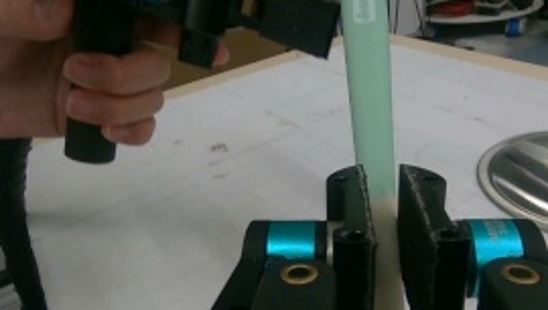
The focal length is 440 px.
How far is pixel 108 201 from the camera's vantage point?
0.391m

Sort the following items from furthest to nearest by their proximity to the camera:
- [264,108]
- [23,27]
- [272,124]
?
[264,108] > [272,124] > [23,27]

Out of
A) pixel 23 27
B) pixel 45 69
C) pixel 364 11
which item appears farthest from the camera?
pixel 45 69

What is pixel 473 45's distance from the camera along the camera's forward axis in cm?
266.5

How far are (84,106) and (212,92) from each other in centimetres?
35.2

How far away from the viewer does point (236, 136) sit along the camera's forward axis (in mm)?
461

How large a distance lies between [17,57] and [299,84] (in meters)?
0.355

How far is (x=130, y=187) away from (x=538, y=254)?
0.377 m

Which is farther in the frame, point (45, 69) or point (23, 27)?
point (45, 69)

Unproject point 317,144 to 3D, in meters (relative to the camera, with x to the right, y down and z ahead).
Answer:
(0.042, -0.009, 0.417)

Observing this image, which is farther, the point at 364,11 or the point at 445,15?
the point at 445,15

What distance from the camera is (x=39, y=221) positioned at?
0.382 m

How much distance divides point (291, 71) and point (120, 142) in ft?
1.264

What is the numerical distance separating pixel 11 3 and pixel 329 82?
38.4 cm

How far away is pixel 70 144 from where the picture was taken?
0.258 metres

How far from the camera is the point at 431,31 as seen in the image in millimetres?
2922

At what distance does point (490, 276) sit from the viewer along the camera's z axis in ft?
0.208

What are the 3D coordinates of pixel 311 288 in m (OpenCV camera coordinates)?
(0.006, 0.020, 0.064)

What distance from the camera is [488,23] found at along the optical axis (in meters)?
2.855

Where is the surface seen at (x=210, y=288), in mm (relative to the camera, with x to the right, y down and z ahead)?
(-39, 83, 275)

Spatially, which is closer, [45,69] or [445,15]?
[45,69]

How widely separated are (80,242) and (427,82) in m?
0.395

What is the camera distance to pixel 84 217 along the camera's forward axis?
0.376 m
